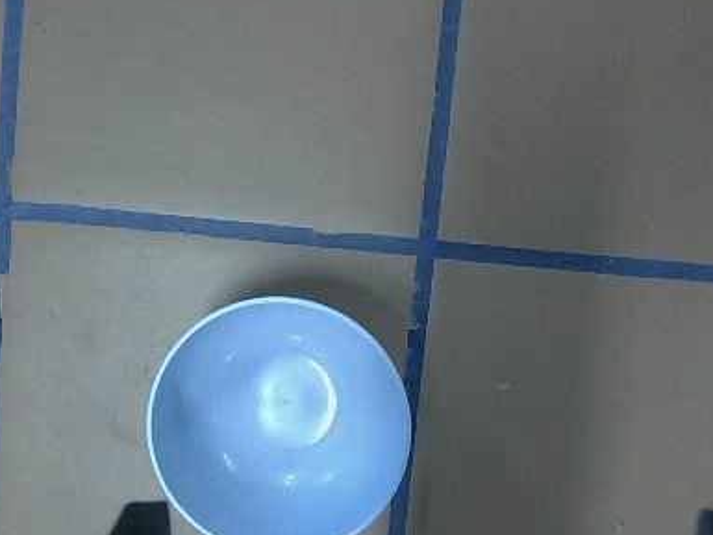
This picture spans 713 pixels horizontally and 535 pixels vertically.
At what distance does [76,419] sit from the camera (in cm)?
49.7

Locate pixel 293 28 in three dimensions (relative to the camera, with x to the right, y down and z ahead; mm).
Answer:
(-35, -131, 469)

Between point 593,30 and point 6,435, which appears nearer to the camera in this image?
point 593,30

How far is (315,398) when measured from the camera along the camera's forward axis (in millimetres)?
484

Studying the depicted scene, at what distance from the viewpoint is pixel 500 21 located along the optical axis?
46.6 cm

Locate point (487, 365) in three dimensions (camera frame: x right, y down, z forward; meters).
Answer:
(0.074, 0.055, 0.489)

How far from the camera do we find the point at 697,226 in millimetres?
477

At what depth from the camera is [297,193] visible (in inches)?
18.89

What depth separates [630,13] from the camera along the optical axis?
1.524ft

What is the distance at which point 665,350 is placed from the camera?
48.5cm

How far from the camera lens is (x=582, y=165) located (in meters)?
0.474

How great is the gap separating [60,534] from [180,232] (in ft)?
0.635

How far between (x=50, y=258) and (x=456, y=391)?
0.798ft

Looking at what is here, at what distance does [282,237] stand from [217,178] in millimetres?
49

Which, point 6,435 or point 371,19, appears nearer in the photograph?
point 371,19

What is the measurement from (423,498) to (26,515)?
23.3cm

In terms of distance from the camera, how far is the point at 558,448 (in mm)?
493

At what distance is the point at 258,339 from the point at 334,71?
6.04 inches

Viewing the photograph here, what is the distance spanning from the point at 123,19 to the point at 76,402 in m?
0.220

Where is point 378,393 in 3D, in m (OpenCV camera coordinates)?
(0.012, 0.067, 0.462)
